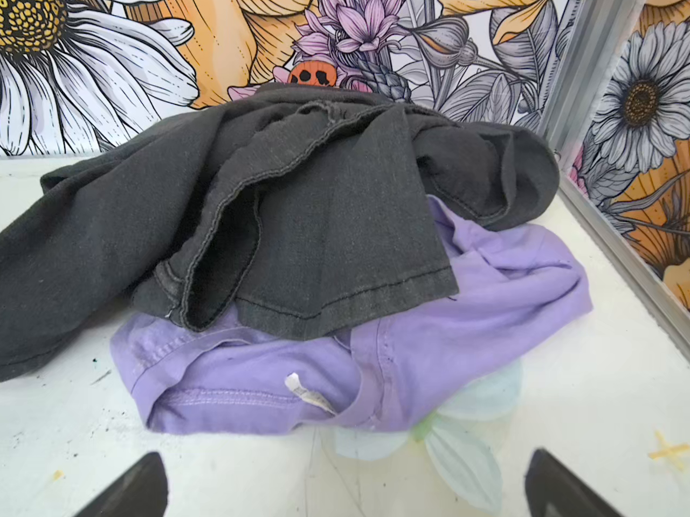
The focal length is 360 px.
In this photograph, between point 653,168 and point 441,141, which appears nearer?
point 441,141

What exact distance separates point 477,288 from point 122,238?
0.209m

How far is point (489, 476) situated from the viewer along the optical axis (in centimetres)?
17.5

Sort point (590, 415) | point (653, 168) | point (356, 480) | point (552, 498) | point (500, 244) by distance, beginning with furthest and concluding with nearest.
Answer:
point (653, 168) → point (500, 244) → point (590, 415) → point (356, 480) → point (552, 498)

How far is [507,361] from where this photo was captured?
20.7 cm

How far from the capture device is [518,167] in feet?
0.891

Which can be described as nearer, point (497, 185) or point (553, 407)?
point (553, 407)

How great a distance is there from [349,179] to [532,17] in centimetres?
32.1

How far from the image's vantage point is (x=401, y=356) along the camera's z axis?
20.3cm

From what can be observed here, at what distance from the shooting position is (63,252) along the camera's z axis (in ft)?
0.692

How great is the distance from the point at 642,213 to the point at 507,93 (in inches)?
7.35

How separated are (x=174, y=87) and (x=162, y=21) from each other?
0.059 meters

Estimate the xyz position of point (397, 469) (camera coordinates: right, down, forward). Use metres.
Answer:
(0.026, 0.098, 0.178)

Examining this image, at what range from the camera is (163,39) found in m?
0.370

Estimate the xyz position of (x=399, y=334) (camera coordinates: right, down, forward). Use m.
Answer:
(0.032, 0.042, 0.210)

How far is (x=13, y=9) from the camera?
1.135 feet

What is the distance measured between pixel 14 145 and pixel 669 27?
0.681 meters

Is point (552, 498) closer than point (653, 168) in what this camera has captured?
Yes

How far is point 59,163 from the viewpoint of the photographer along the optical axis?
0.386 metres

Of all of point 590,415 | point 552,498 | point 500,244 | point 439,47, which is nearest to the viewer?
point 552,498

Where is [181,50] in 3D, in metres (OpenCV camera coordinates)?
(-0.168, -0.200, 0.377)

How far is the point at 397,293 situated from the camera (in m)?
0.182

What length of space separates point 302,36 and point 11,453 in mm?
383
